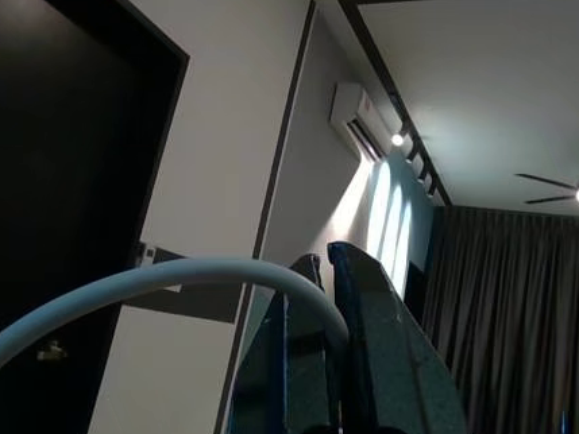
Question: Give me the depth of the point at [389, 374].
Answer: The depth at the point at [389, 374] is 7.3 centimeters.

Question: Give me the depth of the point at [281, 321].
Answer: The depth at the point at [281, 321] is 7.8 centimeters.

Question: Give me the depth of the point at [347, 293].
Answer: The depth at the point at [347, 293] is 8.5 centimeters.

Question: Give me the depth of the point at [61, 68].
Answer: The depth at the point at [61, 68] is 130.7 centimeters.

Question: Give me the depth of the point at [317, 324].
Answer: The depth at the point at [317, 324] is 8.0 centimeters.

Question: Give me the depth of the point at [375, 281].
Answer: The depth at the point at [375, 281] is 8.9 centimeters.

